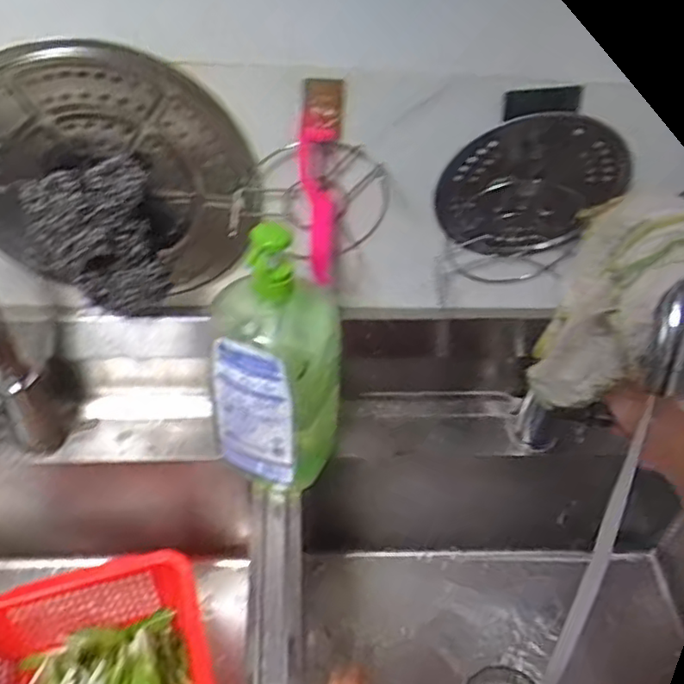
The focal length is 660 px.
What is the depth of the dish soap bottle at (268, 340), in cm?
61.5
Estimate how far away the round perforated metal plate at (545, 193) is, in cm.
58.4
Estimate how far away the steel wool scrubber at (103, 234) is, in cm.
59.6
